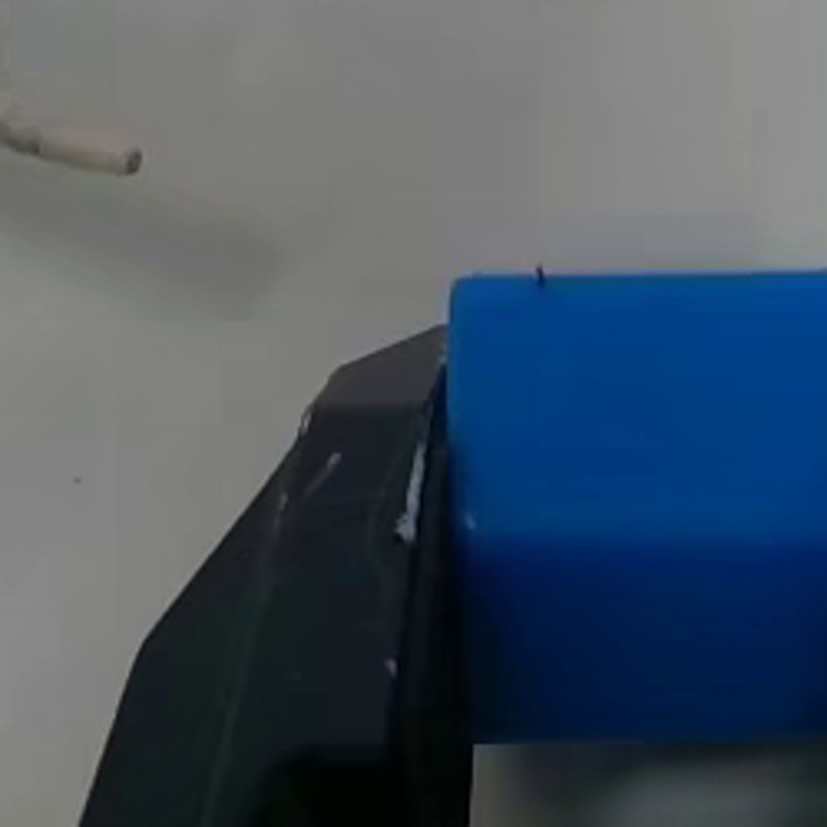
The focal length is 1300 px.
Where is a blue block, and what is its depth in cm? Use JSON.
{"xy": [706, 474], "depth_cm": 7.2}
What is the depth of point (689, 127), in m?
0.116
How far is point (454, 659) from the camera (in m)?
0.072
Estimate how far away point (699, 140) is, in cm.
11.5
